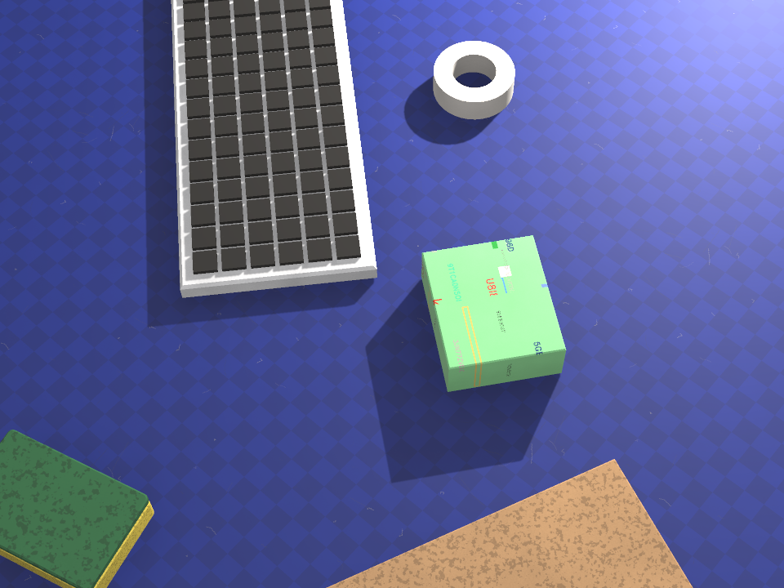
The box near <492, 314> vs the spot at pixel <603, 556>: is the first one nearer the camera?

no

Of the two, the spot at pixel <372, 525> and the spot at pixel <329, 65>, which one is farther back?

the spot at pixel <329, 65>

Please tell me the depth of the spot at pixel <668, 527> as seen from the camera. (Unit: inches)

30 in

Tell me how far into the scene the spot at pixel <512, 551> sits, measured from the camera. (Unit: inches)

26 in

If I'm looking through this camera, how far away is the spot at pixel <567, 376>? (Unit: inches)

32 in

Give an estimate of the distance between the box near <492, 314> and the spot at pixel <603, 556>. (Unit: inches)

7 in

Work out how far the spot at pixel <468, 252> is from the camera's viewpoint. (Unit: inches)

33 in

